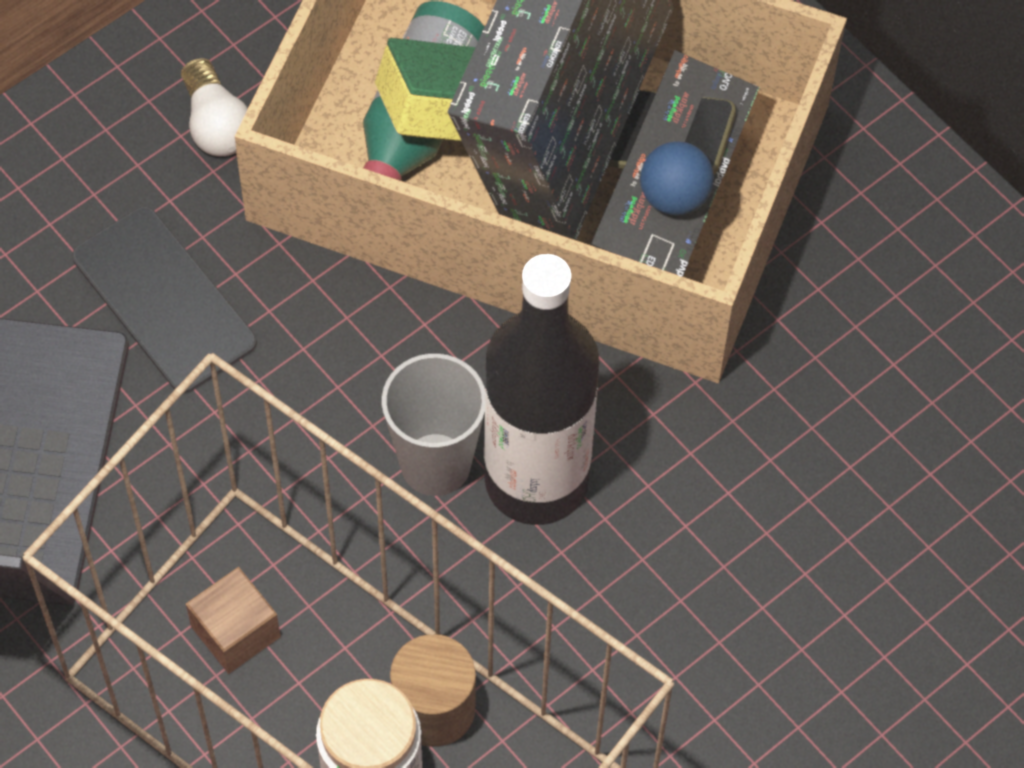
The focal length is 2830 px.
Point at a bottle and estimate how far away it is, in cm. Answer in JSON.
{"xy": [540, 402], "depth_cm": 187.0}
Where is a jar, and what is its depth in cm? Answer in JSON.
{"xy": [369, 728], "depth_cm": 185.9}
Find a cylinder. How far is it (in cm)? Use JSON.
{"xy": [437, 686], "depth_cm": 191.2}
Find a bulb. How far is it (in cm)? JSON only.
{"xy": [212, 109], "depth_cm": 214.0}
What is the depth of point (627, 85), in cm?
206.7
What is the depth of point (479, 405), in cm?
198.1
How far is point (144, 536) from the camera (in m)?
2.03
